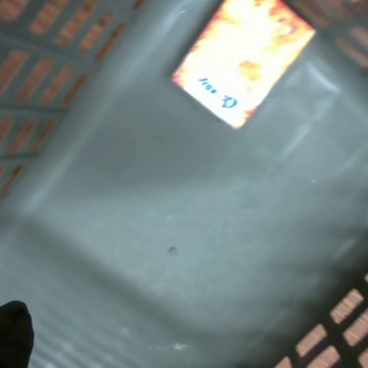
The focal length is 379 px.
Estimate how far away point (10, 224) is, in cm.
27.4
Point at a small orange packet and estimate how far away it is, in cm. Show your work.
Pixel: (245, 52)
Opposite edges: (200, 103), (281, 0)
Size in pixels = sqrt((281 - 200)^2 + (103 - 0)^2) = 131 px
Real size ≈ 7.7 cm
Distance = focal length * real size / size in pixels = 379 * 7.7 / 131 = 22.3 cm
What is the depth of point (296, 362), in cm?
27.0
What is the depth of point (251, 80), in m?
0.235
